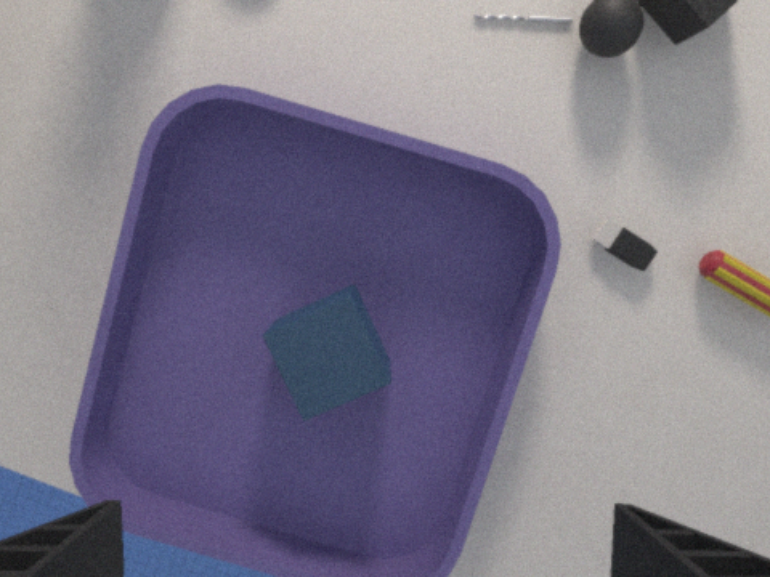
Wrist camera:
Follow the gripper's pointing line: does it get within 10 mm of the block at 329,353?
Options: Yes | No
No

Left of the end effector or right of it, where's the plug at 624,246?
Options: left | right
right

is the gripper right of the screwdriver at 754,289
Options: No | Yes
No

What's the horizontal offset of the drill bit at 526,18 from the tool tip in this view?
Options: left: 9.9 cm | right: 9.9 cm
right: 9.9 cm

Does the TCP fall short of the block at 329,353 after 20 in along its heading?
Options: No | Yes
No

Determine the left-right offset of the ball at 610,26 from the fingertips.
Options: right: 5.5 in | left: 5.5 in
right: 5.5 in

